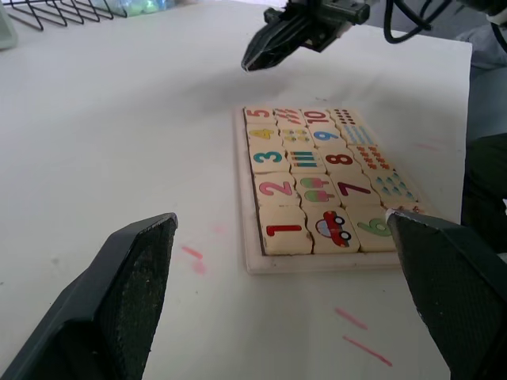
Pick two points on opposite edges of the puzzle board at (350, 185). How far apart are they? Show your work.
Real span ≈ 12.8 cm
Opposite edges: (239, 190), (412, 183)
Span in the image = √((412 − 239)² + (190 − 183)²) = 173 px
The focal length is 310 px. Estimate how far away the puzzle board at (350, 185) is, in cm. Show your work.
Depth = focal length × real span / span in the image = 310 × 12.8 / 173 = 22.9 cm
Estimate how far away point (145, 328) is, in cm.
7.5
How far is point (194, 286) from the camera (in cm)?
15.5
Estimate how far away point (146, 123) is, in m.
0.276
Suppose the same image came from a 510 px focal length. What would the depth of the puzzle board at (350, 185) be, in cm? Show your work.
Depth = focal length × real span / span in the image = 510 × 12.8 / 173 = 37.7 cm
